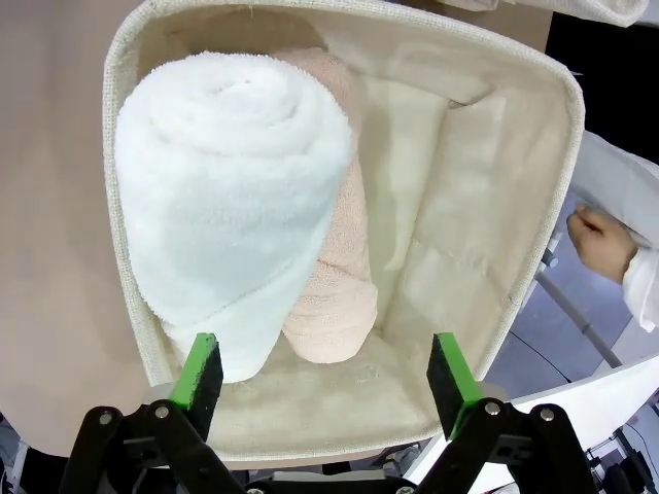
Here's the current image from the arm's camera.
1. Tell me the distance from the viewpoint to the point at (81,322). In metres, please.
About 0.290 metres
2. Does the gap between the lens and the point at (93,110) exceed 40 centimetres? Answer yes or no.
No
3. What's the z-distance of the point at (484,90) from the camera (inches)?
About 8.8 inches
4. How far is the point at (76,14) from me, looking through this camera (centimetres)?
About 16.5 centimetres
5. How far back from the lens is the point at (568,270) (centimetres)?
About 154.6 centimetres
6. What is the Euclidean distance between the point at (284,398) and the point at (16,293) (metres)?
About 0.270 metres
